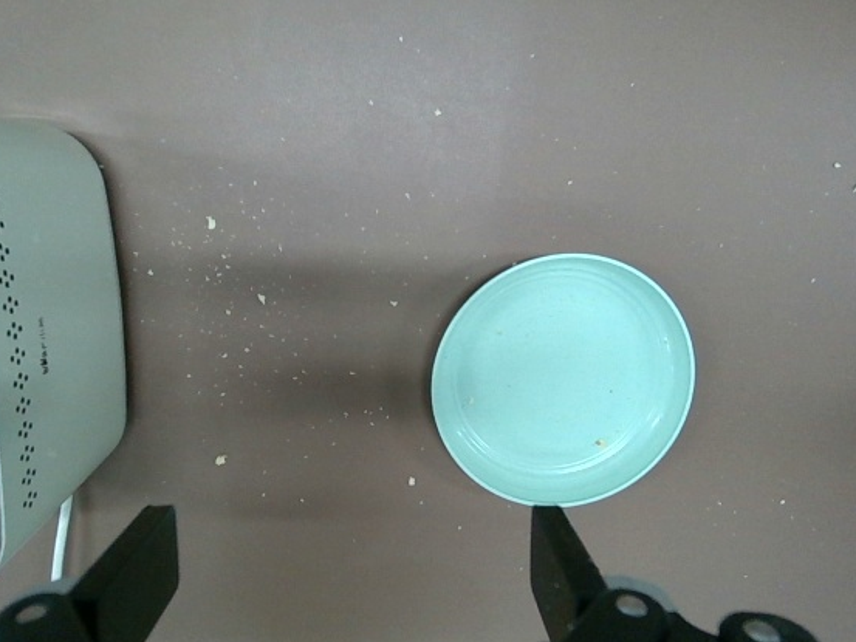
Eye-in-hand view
Q: The crumb-dotted blue plate located at (562, 389) — how far ahead of the fingertips along the approach axis? [centimeters]
A: 30.2
Q: Lateral shift needed to align the end effector with the crumb-dotted blue plate located at (562, 389)? [centimeters] Use signs: + is right.
A: 14.2
